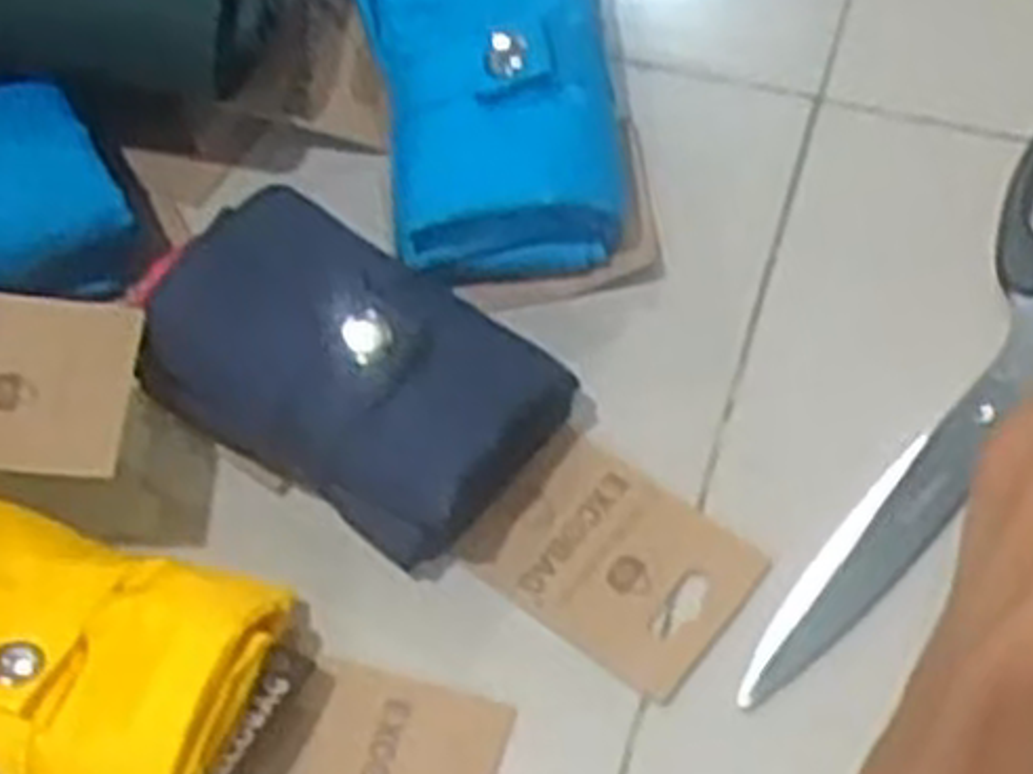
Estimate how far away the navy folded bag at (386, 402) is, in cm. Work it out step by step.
Opposite edges: (175, 257), (510, 484)
Actual size ≈ 9.8 cm
Size in the image = √((510 - 175)² + (484 - 257)²) = 405 px
Focal length ≈ 1600 px
Depth = focal length × actual size / size in the image = 1600 × 9.8 / 405 = 38.7 cm
